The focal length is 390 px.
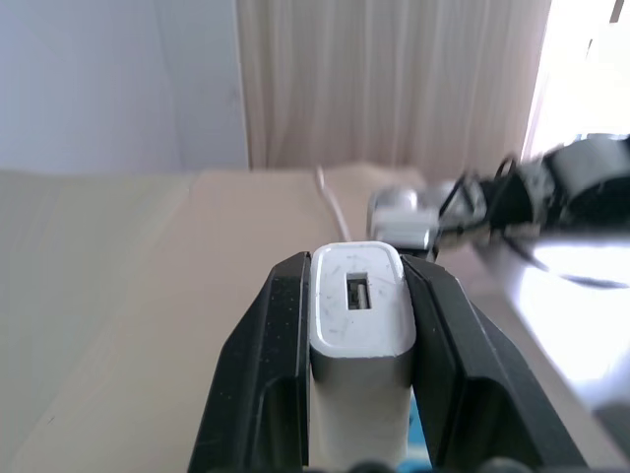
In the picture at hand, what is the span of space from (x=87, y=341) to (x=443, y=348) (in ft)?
1.267

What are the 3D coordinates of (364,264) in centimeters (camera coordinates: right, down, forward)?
(1.2, 0.6, 9.1)

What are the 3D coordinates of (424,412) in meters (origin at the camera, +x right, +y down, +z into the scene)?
(0.021, 0.033, 0.073)

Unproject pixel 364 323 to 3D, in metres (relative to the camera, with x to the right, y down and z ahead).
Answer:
(0.010, 0.017, 0.077)

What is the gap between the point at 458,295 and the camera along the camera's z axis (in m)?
0.075

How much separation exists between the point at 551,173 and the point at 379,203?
0.167 meters

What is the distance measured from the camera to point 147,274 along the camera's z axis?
45.8 cm

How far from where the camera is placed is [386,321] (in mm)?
77

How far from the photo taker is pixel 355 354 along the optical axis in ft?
0.237

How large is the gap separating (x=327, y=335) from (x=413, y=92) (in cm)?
135.6

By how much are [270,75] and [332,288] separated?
1317 mm

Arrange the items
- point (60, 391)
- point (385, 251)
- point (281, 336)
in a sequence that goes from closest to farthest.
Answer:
point (281, 336) → point (385, 251) → point (60, 391)

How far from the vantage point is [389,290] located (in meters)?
0.084

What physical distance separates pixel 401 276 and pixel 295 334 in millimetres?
32

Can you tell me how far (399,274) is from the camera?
88 millimetres

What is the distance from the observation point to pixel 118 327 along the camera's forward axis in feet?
1.238

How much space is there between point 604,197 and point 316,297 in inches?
13.88

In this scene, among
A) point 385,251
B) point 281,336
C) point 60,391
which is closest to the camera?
point 281,336

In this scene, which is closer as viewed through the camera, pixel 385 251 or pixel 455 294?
pixel 455 294

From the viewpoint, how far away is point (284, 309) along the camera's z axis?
0.238 feet

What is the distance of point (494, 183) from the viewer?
366mm

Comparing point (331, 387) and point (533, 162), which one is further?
point (533, 162)

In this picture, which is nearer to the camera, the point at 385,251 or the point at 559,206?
the point at 385,251
